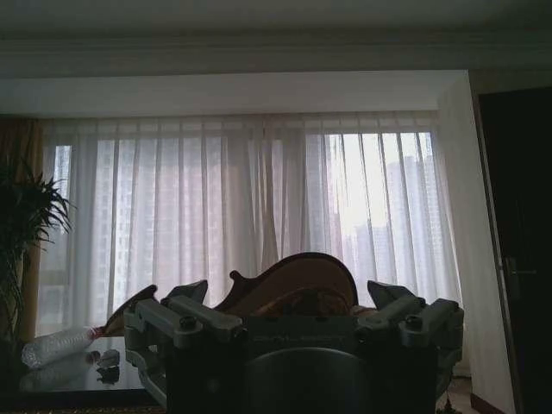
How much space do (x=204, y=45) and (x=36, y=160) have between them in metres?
1.80

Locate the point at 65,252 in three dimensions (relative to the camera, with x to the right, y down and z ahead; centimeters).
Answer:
(-173.7, 36.3, 282.4)

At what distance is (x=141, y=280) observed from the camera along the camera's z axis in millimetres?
2794

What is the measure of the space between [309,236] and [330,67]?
1371mm

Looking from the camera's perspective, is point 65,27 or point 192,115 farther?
point 192,115

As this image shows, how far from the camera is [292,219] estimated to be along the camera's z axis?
9.601ft

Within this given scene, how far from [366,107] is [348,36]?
749 millimetres

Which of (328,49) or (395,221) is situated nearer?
(328,49)

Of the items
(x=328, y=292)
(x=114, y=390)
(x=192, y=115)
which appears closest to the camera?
(x=114, y=390)

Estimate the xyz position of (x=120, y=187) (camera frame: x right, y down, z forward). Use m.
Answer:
(-1.315, -0.188, 2.916)

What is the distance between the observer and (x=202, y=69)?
7.050ft

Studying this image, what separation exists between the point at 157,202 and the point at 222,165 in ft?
2.10

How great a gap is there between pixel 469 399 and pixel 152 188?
116.11 inches

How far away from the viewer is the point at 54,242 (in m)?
2.84

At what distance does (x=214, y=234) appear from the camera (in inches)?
112.99

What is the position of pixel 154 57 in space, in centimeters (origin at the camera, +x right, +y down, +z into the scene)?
(-75.0, -97.3, 214.8)

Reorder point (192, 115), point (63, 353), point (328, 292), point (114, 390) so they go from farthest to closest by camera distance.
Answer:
point (192, 115), point (328, 292), point (63, 353), point (114, 390)

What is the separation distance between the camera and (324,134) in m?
3.06

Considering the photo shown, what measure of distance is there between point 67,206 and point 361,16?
2704 mm

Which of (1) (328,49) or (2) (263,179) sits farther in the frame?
(2) (263,179)

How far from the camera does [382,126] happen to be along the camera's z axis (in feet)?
10.07

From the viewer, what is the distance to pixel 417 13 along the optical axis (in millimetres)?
2000

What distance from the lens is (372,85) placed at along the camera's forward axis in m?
2.38
